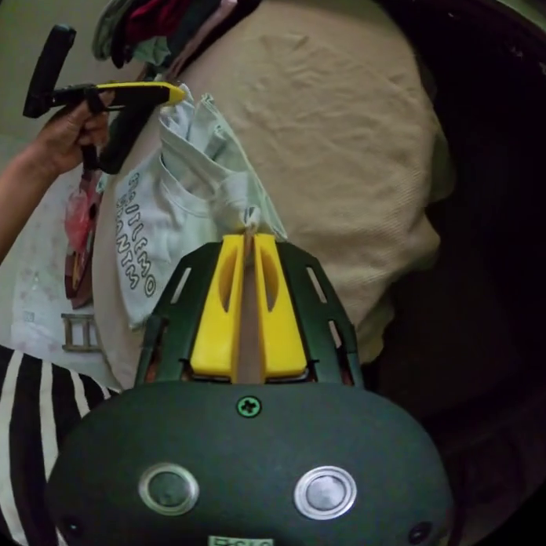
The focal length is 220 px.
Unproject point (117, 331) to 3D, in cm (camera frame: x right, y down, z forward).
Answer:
(-33.0, 13.9, 39.7)

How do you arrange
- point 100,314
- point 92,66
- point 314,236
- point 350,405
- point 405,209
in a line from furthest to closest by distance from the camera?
point 92,66
point 100,314
point 314,236
point 405,209
point 350,405

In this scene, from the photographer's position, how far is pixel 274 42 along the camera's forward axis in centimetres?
18.9

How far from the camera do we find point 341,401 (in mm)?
52

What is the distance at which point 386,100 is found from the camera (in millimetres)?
123

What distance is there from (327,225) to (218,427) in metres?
0.139

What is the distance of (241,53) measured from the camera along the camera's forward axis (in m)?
0.227

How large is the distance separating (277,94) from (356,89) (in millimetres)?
90

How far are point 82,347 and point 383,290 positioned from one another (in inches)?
85.49

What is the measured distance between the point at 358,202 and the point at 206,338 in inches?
5.04

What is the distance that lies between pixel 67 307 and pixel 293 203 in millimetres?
2257

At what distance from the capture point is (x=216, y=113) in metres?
0.229

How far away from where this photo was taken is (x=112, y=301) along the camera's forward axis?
1.413ft

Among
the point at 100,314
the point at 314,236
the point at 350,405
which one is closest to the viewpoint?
the point at 350,405

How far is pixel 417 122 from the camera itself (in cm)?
11.3

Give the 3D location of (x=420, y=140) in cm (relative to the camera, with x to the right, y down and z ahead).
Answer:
(10.4, -8.4, 11.4)

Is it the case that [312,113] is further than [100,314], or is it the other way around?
[100,314]

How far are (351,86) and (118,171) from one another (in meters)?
0.726

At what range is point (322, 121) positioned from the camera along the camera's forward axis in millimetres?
154

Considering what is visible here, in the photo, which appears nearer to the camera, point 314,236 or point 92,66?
point 314,236

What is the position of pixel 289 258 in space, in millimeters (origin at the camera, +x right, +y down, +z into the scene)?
(7, -6, 100)

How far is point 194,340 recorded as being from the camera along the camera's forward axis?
6.8 centimetres
